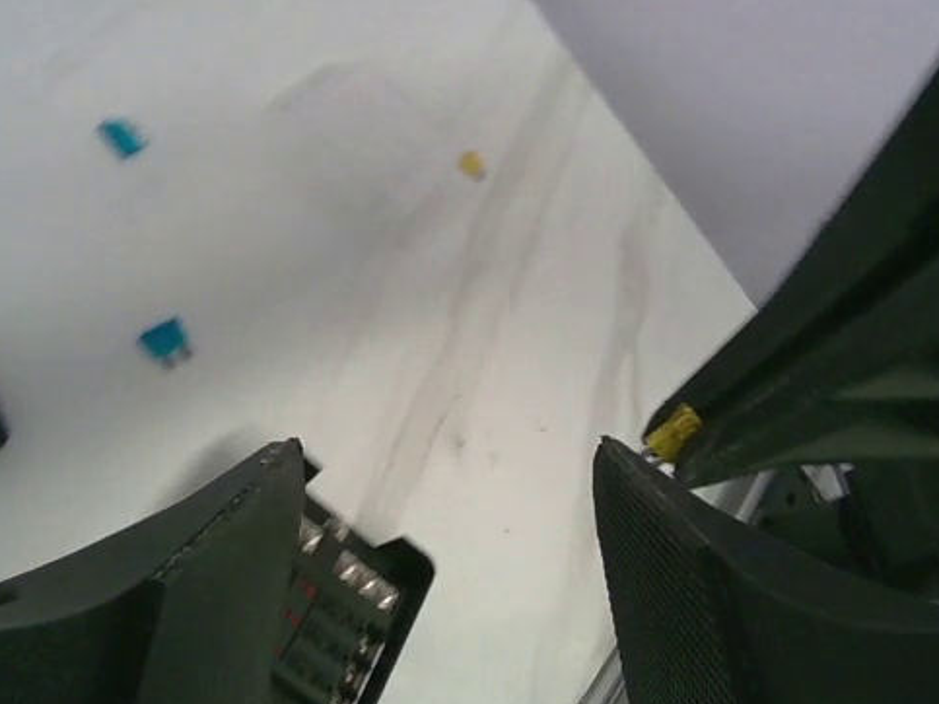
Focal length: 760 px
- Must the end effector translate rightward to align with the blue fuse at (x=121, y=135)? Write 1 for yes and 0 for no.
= 0
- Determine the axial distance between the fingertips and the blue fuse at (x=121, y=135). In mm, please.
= 228
